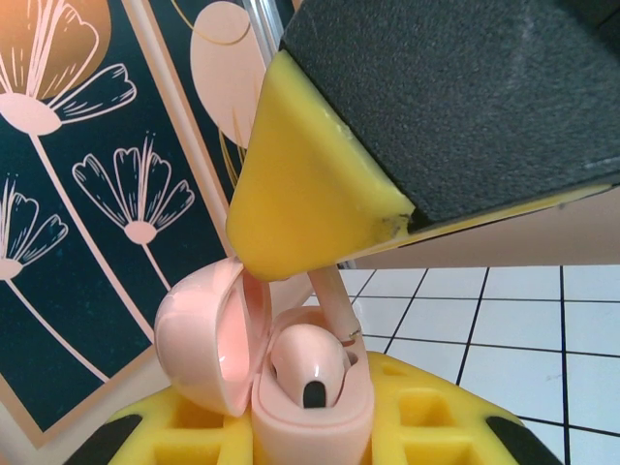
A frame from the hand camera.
Check whether the distance from the camera to pixel (143, 299) exceeds 30cm. Reply YES or NO.
=> YES
In this picture, how far from the camera is the open tan-peach charging case at pixel (312, 417)? Answer in a sentence.
=> From where the picture was taken, the open tan-peach charging case at pixel (312, 417) is about 5.6cm away.
Is pixel (470, 353) or is pixel (533, 397) the farther one from the camera? Answer in a sentence.
=> Seen from the camera, of pixel (470, 353) and pixel (533, 397) the further one is pixel (470, 353).
